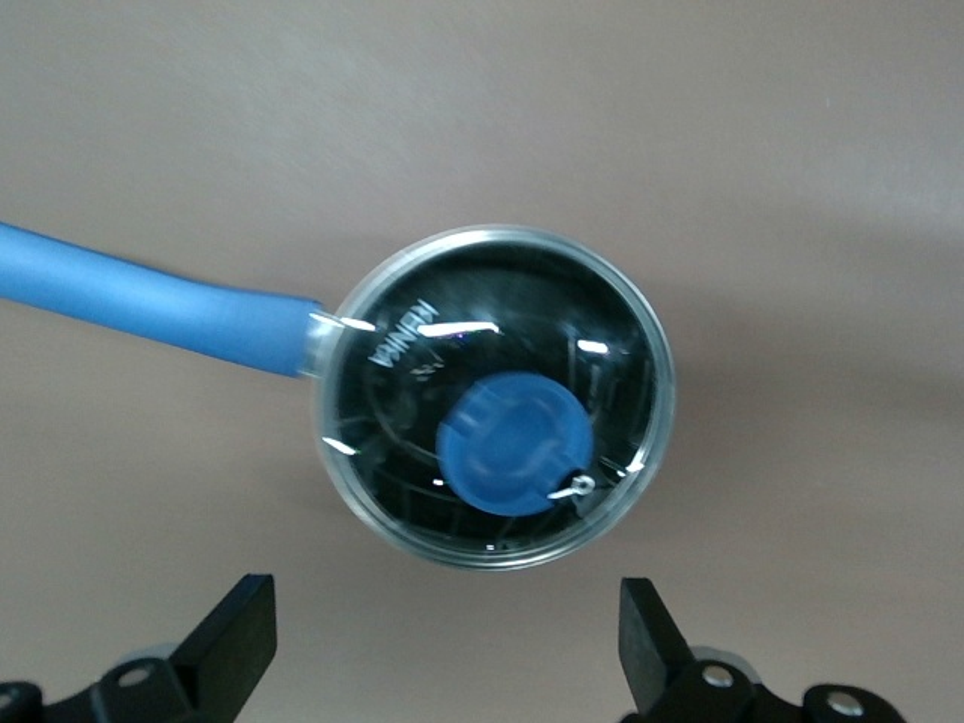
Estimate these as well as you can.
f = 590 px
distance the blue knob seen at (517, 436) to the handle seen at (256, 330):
12.9 centimetres
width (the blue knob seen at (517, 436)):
5.9 centimetres
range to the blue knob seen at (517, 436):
22.6 centimetres
